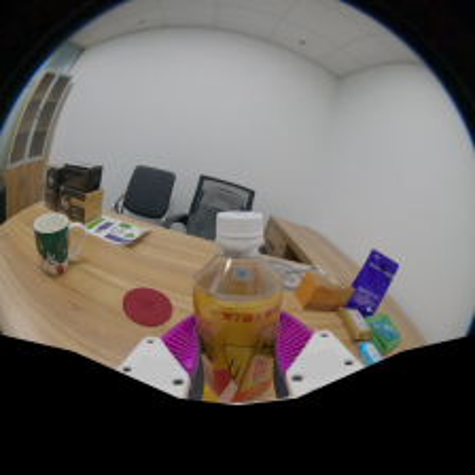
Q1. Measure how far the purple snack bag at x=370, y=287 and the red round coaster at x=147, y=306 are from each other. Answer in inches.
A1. 22.1

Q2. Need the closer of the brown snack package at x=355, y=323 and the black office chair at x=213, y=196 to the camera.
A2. brown snack package

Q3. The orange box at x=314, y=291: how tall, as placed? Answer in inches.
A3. 3.0

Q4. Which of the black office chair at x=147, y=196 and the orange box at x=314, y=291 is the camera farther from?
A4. black office chair

